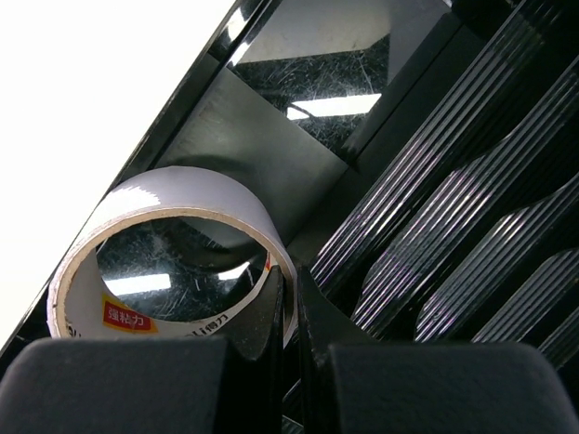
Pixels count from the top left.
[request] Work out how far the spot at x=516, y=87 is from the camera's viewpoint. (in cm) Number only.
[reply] 19.4
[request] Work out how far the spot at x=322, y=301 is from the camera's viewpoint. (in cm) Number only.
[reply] 10.3
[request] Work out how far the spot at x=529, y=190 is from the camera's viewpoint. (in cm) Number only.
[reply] 21.0
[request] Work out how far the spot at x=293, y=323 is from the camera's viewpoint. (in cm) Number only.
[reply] 14.3
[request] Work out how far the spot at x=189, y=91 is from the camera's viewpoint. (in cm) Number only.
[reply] 18.8
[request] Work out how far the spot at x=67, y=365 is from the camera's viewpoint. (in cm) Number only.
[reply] 3.3
